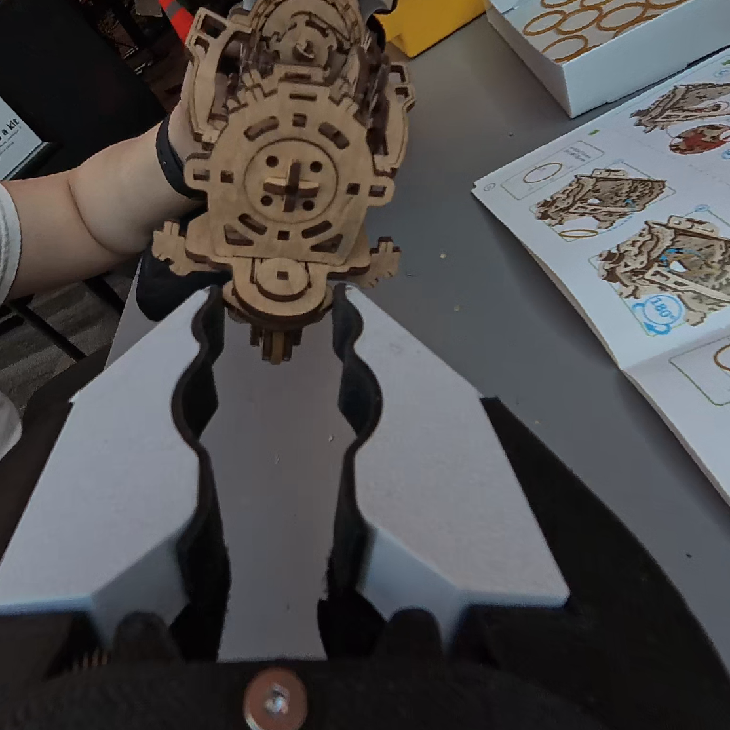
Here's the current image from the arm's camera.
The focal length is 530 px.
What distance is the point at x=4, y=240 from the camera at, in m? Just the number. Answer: 0.404
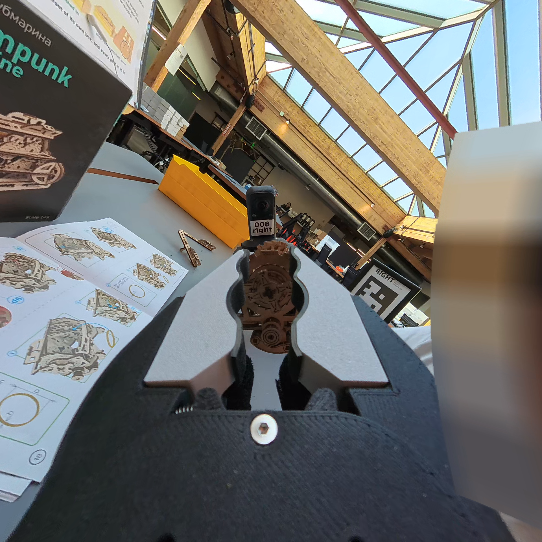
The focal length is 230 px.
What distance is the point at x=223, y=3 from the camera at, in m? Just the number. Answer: 4.147
